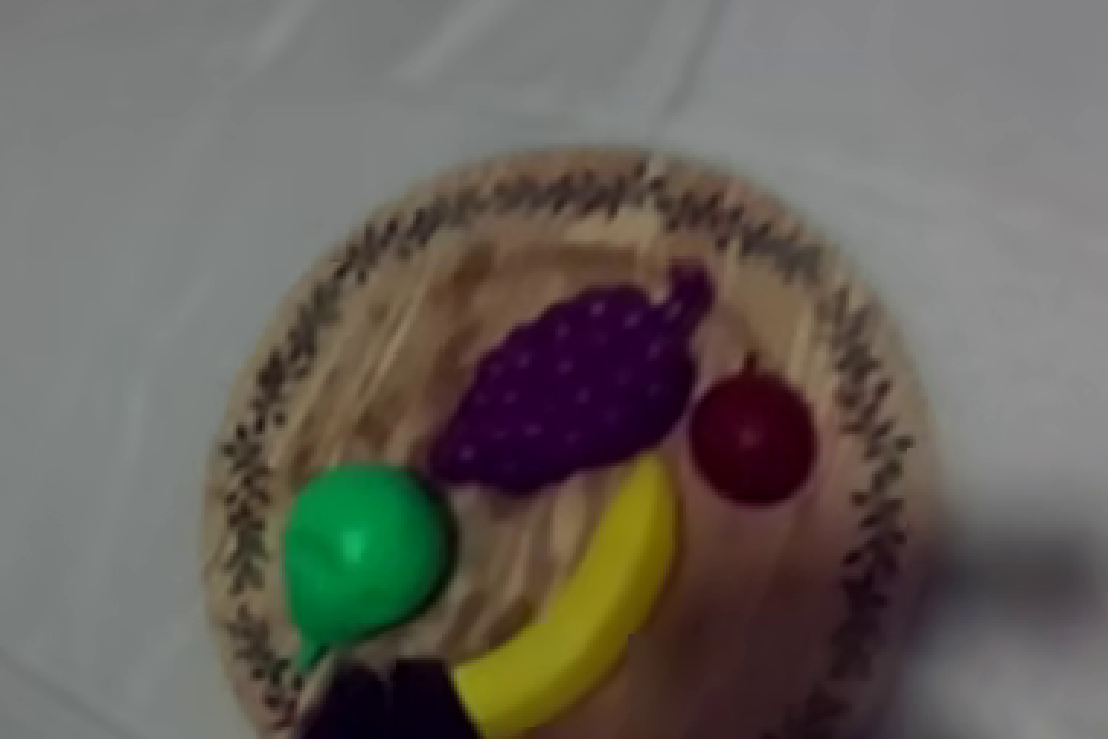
From which side should air be blown at the small red fruit at <757, 434> to move it away from the photo's middle, right or left?
Options: left | right
=> left
If a robot asked for the rightmost of the green pear at <364, 557> and the banana at <574, 618> picked the green pear at <364, 557>, did it make a mistake?
Options: yes | no
=> yes
In this photo, which way should my eyes move to go from the small red fruit at <757, 434> to the banana at <574, 618>, left or right?
Options: right | left
=> left
